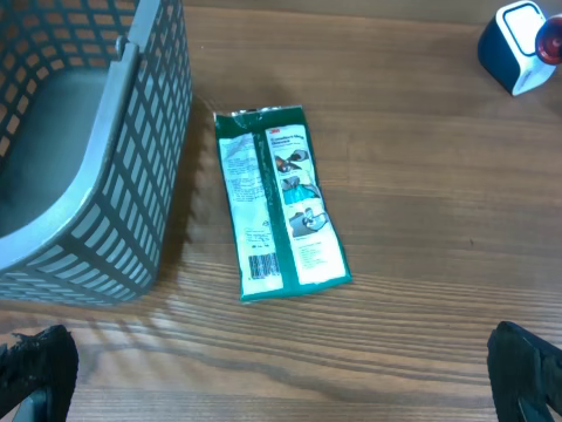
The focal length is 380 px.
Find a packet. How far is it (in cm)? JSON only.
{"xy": [288, 246], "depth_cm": 48.4}
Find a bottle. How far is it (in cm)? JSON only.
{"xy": [556, 31], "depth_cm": 52.9}
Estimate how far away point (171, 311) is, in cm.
45.9
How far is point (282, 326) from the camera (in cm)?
45.5
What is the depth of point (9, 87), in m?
0.527
